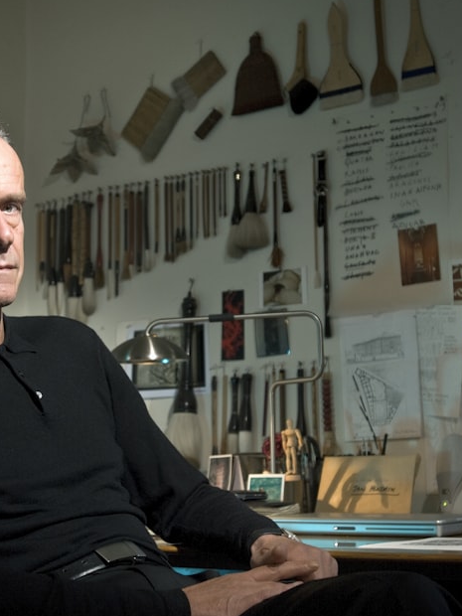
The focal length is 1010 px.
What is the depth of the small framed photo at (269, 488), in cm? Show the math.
Edge pixels: (246, 487), (285, 487)
True span across the line of sight ≈ 10.6 cm
Span in pixels = 285 - 246 = 39 px
Depth = focal length × true span / span in pixels = 1010 × 10.6 / 39 = 274.5 cm
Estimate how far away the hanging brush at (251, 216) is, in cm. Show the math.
Edge pixels: (248, 170), (266, 246)
True span across the line of sight ≈ 26.8 cm
Span in pixels = √((266 - 248)² + (246 - 170)²) = 78 px
Depth = focal length × true span / span in pixels = 1010 × 26.8 / 78 = 347.0 cm
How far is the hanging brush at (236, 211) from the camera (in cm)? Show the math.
Edge pixels: (235, 164), (239, 258)
True span across the line of sight ≈ 33.0 cm
Span in pixels = √((239 - 235)² + (258 - 164)²) = 94 px
Depth = focal length × true span / span in pixels = 1010 × 33.0 / 94 = 354.6 cm
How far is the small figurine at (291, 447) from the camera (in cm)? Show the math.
Edge pixels: (290, 419), (295, 474)
True span across the line of sight ≈ 15.8 cm
Span in pixels = √((295 - 290)² + (474 - 419)²) = 55 px
Depth = focal length × true span / span in pixels = 1010 × 15.8 / 55 = 290.1 cm
